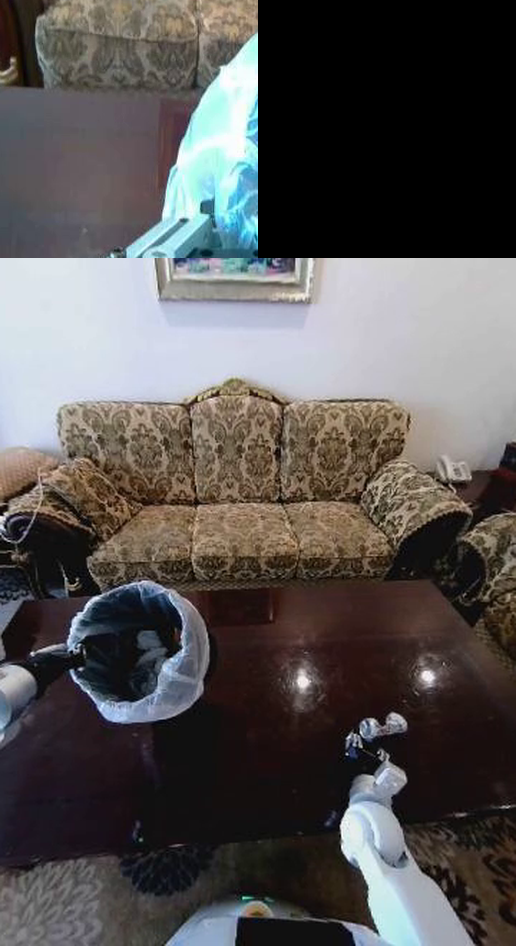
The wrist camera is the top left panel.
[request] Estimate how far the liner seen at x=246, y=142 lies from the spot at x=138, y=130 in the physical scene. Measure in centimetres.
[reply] 56.1 centimetres
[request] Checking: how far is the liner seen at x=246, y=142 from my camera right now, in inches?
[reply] 7.0 inches
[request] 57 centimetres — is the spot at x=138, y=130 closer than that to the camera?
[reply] no
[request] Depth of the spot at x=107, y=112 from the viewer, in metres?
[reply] 0.773 metres
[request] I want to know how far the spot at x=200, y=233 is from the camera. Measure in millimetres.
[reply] 165 millimetres
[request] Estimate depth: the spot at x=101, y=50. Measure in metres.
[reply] 1.175 metres
